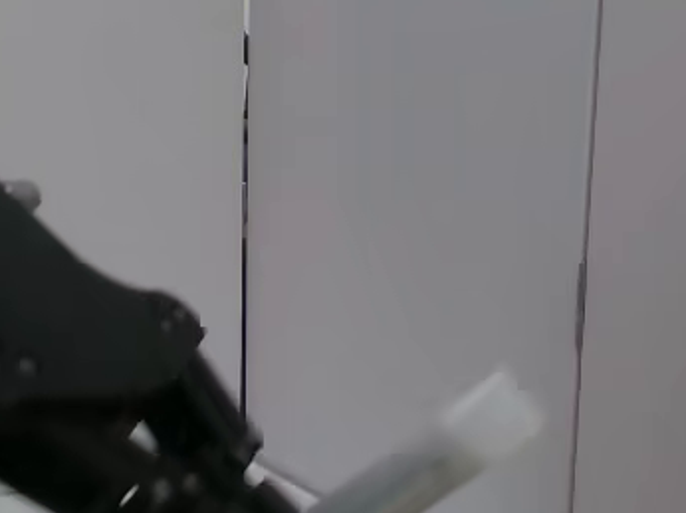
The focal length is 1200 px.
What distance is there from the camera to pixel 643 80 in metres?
0.596

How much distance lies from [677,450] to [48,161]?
508 millimetres

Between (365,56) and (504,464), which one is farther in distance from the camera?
(365,56)

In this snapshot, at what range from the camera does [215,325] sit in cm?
97.0

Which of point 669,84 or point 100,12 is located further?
point 100,12

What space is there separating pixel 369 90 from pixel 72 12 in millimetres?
234

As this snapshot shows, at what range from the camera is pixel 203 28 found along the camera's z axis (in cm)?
93.0

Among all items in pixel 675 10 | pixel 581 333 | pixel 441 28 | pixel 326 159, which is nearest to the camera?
pixel 675 10

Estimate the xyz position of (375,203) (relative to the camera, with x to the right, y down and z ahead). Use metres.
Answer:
(0.022, -0.036, 0.806)

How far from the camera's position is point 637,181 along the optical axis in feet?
1.975

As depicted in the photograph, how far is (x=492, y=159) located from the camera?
698mm

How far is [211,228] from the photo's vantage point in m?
0.957

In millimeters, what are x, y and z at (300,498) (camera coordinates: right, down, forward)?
(-32, 180, 886)

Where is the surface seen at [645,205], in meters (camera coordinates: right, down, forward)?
(0.150, -0.025, 0.599)

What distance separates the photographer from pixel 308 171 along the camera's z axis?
0.882 m

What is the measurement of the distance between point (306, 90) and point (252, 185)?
0.368 ft

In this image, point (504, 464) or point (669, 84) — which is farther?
point (504, 464)

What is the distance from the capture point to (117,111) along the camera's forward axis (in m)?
0.904

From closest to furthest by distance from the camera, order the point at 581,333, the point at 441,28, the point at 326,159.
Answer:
the point at 581,333
the point at 441,28
the point at 326,159

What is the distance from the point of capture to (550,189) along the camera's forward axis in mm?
657

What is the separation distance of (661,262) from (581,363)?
0.080 m

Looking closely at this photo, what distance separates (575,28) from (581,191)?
85mm

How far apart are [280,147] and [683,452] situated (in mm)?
431
